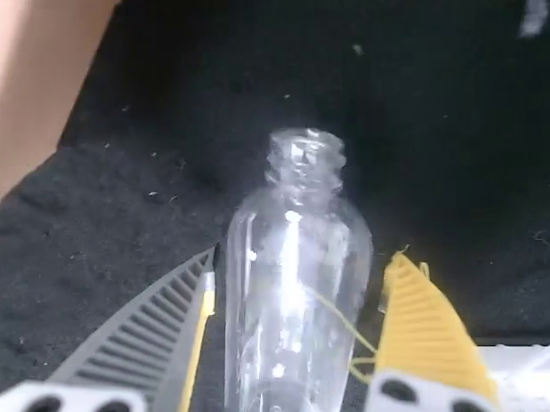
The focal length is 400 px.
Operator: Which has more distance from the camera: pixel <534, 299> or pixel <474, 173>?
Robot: pixel <534, 299>
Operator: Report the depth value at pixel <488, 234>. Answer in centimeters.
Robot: approximately 15.0 cm
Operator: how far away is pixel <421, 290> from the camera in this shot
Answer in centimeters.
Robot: approximately 11.1 cm
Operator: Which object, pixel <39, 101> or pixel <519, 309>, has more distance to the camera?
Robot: pixel <519, 309>
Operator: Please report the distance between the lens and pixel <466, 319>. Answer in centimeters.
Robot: approximately 16.5 cm
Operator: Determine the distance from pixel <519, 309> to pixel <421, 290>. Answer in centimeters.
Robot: approximately 8.0 cm
